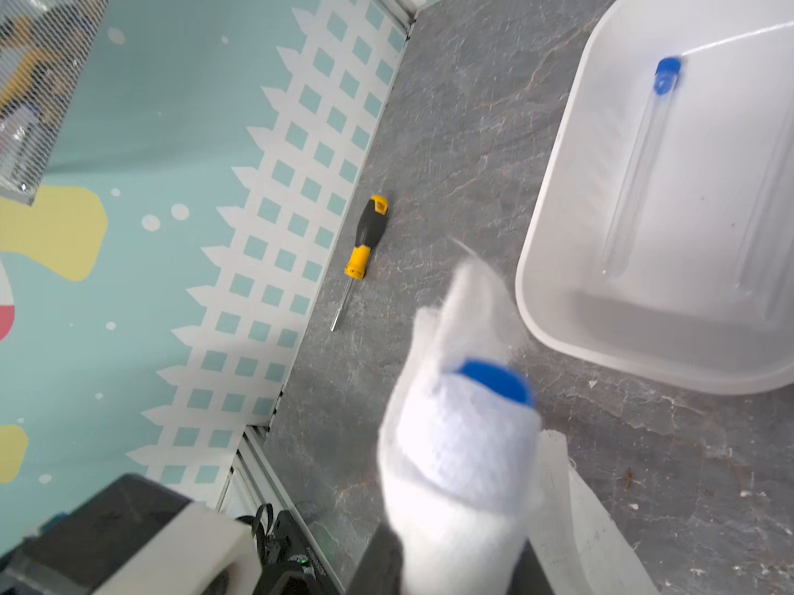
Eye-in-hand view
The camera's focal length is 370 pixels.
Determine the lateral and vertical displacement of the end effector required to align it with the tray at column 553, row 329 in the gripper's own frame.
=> right by 2.7 inches / down by 0.8 inches
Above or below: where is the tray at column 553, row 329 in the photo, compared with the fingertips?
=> above
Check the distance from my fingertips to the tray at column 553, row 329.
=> roughly 6.5 inches
